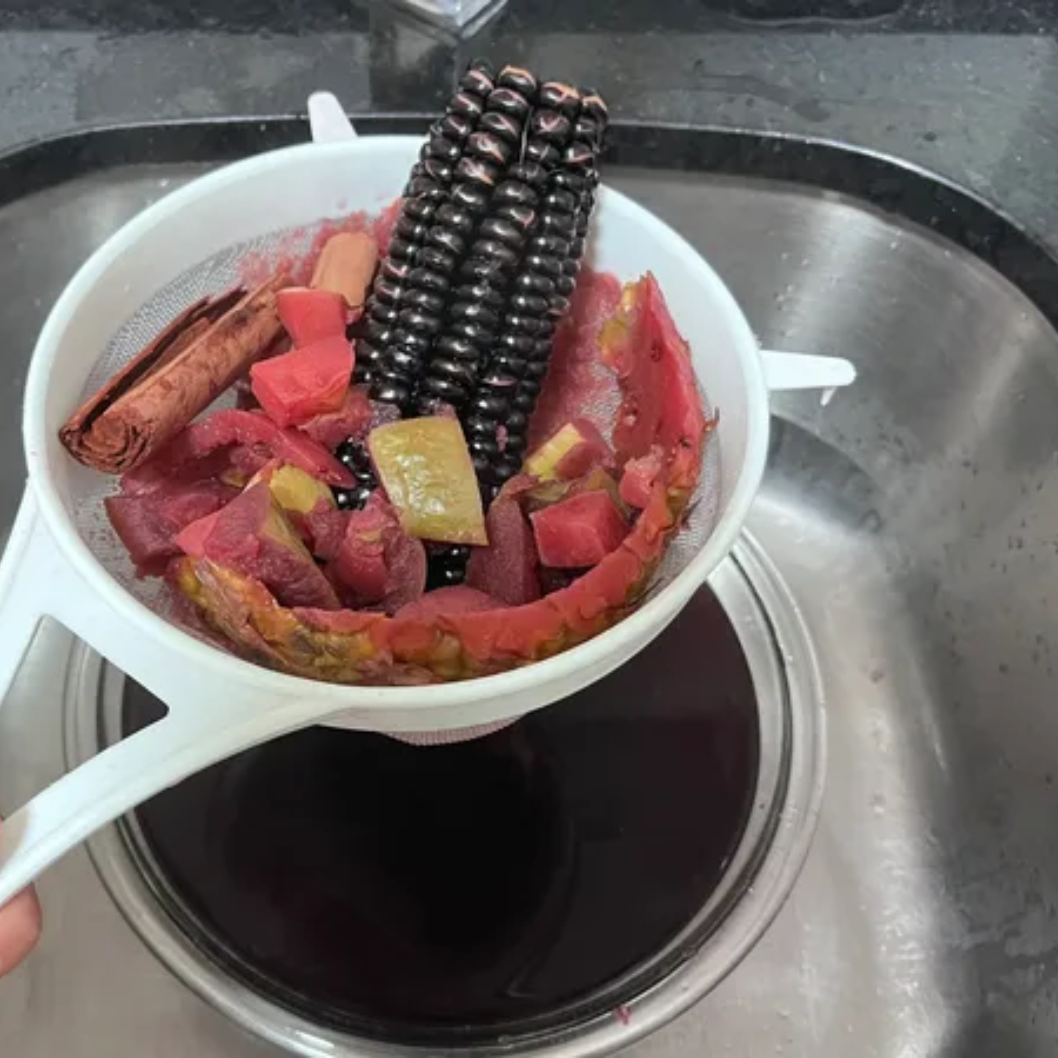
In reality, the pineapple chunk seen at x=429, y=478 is 2.1 cm wide.
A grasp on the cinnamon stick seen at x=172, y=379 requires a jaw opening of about 2.1 cm.
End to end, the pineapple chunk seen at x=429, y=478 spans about 3.4 cm.
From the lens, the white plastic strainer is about 40.9 cm away.
